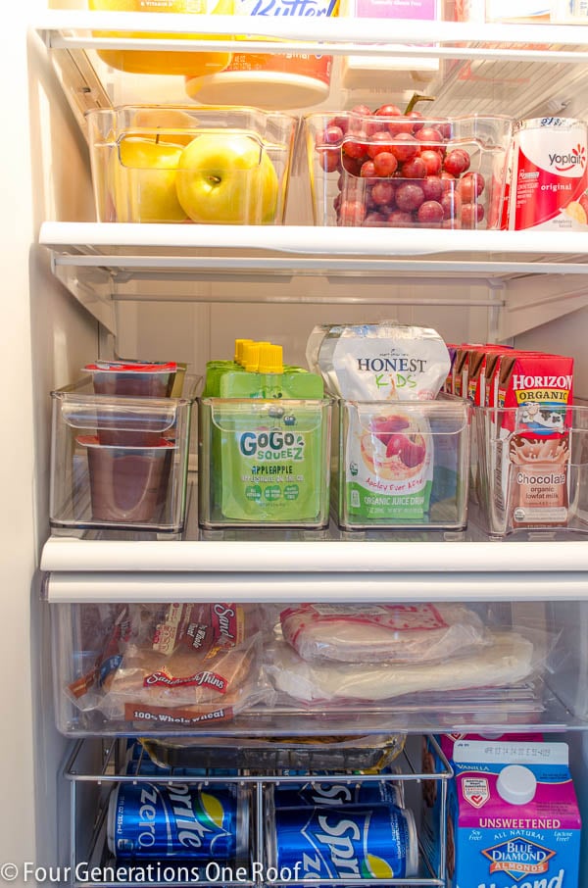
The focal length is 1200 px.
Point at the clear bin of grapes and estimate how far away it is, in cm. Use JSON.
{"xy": [407, 170], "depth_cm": 92.0}
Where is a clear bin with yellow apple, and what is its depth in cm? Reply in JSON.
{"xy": [190, 164], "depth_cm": 90.4}
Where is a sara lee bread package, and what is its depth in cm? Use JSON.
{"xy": [174, 664], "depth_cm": 95.0}
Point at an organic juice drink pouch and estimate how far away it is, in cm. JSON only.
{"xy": [389, 422], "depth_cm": 92.3}
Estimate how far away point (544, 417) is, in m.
0.930
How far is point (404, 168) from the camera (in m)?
0.921
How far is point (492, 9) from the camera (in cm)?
94.9
